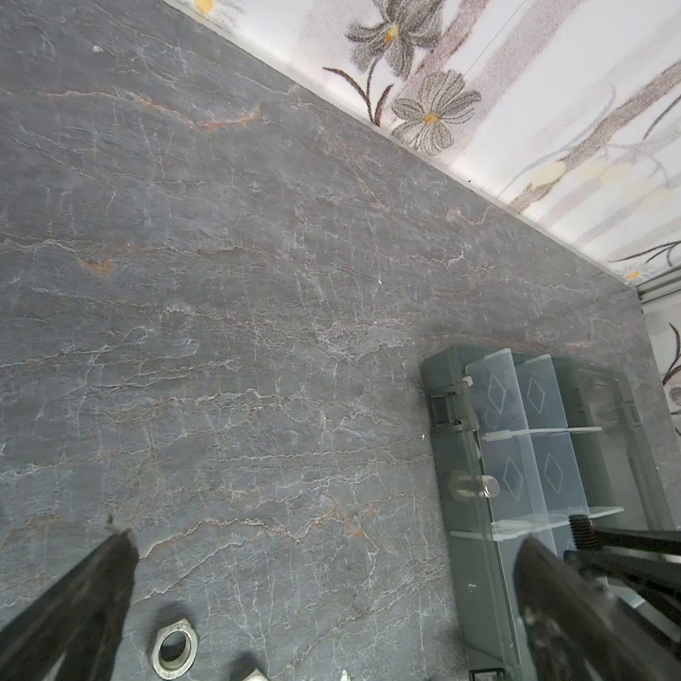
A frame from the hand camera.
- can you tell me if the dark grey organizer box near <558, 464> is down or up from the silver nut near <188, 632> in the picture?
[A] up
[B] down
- [A] up
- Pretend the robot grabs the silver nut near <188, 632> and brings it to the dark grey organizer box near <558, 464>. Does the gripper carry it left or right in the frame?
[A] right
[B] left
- [A] right
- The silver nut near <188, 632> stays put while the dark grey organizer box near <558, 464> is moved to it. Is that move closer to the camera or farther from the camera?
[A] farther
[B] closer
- [B] closer
